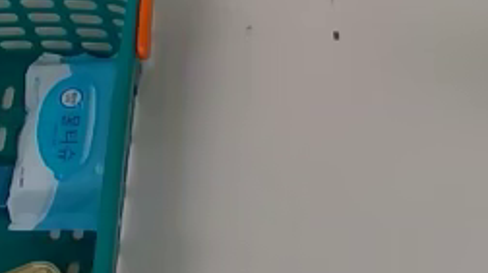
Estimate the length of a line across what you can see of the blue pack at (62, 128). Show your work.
Physical span: about 13.2 cm
Edges: (50, 230), (71, 59)
Apparent span = sqrt((71 - 50)^2 + (230 - 59)^2) = 172 px
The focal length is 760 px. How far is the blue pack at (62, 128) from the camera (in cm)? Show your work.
Distance from the camera = focal length * physical span / apparent span = 760 * 13.2 / 172 = 58.3 cm
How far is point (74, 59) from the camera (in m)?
0.612
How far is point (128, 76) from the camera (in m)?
0.422
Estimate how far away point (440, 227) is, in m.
0.446
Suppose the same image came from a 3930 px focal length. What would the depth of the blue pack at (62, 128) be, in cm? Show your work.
Distance from the camera = focal length * physical span / apparent span = 3930 * 13.2 / 172 = 301.6 cm
